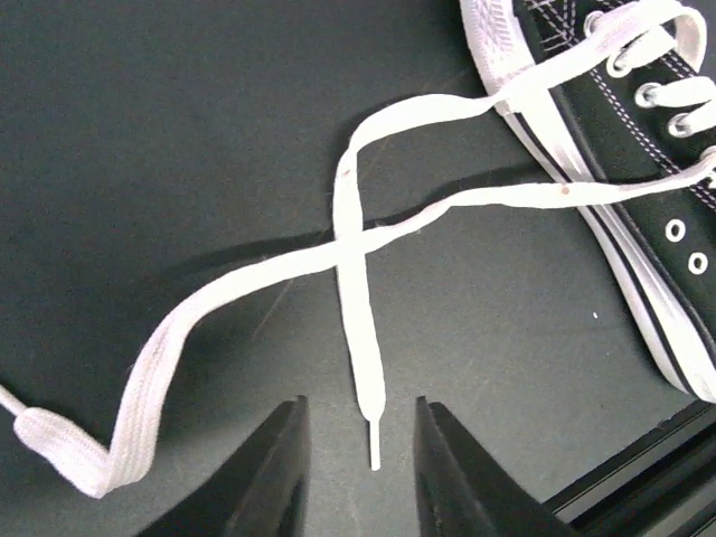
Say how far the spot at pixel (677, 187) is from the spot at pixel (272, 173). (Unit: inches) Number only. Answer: 5.8
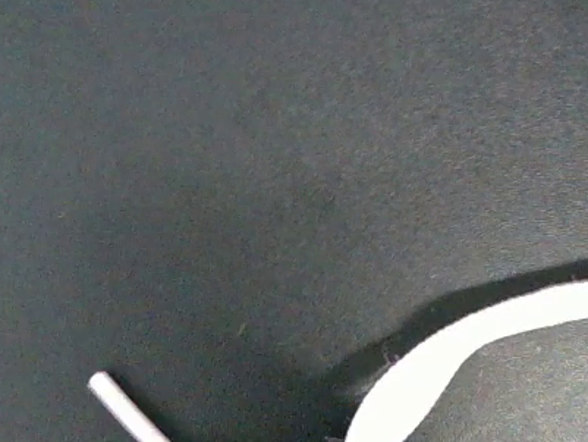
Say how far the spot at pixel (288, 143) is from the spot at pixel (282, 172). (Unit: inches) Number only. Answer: 0.2
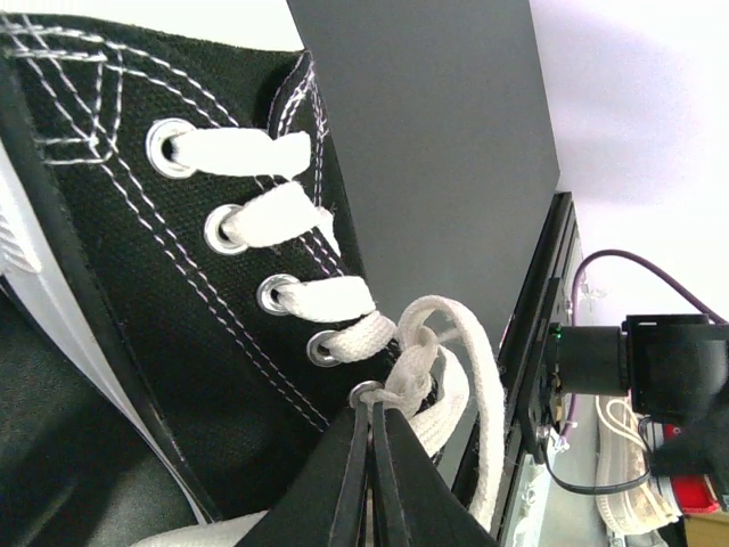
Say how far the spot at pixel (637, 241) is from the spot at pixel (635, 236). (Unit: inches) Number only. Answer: 0.3
